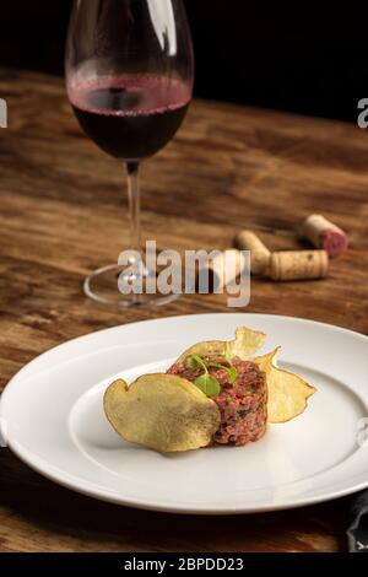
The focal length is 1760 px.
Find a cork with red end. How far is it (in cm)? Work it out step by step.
Pixel: (325, 235)
Endpoints: (304, 221), (345, 249)
Span in pixels = √((345 − 304)² + (249 − 221)²) = 50 px
Physical span ≈ 3.9 cm
Depth = focal length × physical span / span in pixels = 1760 × 3.9 / 50 = 137.3 cm
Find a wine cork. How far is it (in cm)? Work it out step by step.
Pixel: (298, 265)
Endpoints: (270, 268), (328, 263)
Span in pixels = √((328 − 270)² + (268 − 263)²) = 58 px
Physical span ≈ 4.5 cm
Depth = focal length × physical span / span in pixels = 1760 × 4.5 / 58 = 136.6 cm
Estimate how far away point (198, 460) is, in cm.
108.5
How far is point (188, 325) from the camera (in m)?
1.236
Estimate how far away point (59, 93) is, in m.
1.785
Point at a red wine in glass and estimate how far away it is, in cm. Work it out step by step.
Pixel: (131, 113)
Endpoints: (75, 113), (185, 112)
Span in pixels = √((185 − 75)² + (113 − 112)²) = 110 px
Physical span ≈ 8.2 cm
Depth = focal length × physical span / span in pixels = 1760 × 8.2 / 110 = 131.2 cm
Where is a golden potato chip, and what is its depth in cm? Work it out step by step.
Pixel: (162, 413)
Endpoints: (104, 400), (218, 425)
Span in pixels = √((218 − 104)² + (425 − 400)²) = 117 px
Physical span ≈ 7.1 cm
Depth = focal length × physical span / span in pixels = 1760 × 7.1 / 117 = 106.8 cm
